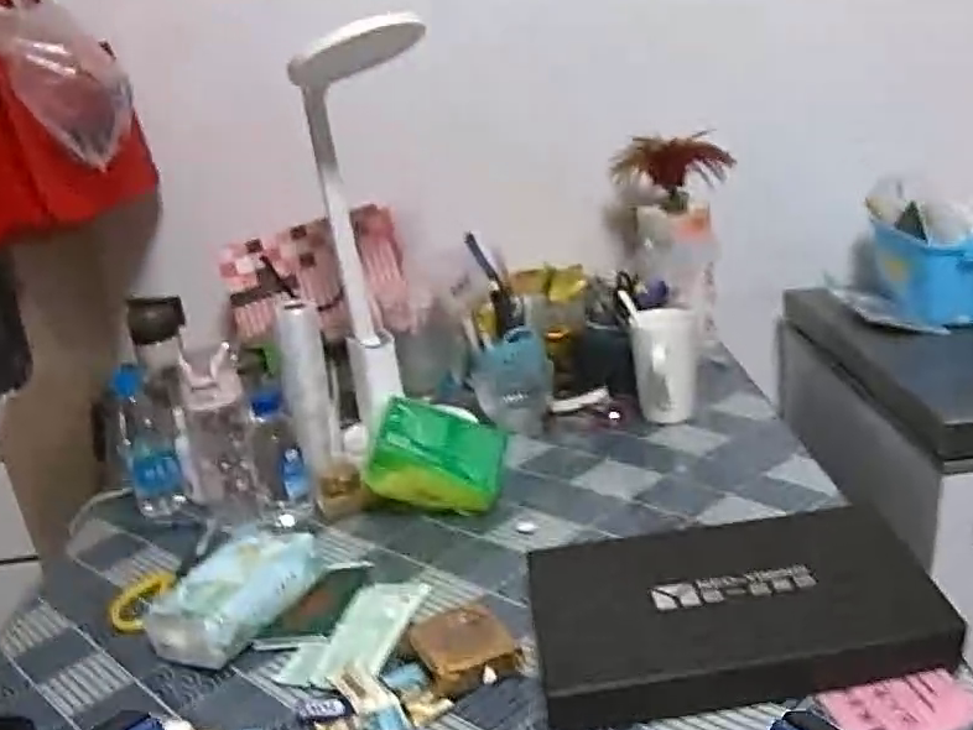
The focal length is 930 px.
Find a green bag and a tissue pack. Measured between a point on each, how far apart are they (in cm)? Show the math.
Green bag: pixel (430, 459), depth ≈ 92.7 cm
Tissue pack: pixel (232, 595), depth ≈ 76.3 cm
Offset across the image ≈ 20.1 cm
Depth offset = 92.7 − 76.3 = 16.4 cm
Distance = √(offset across the image² + depth offset²) = √(20.1² + 16.4²) = 25.9 cm
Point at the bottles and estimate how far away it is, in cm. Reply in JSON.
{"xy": [201, 453], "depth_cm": 101.5}
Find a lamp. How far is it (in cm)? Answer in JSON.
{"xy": [362, 46], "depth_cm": 88.2}
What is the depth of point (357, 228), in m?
1.257
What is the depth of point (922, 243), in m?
1.052
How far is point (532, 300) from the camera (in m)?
1.153
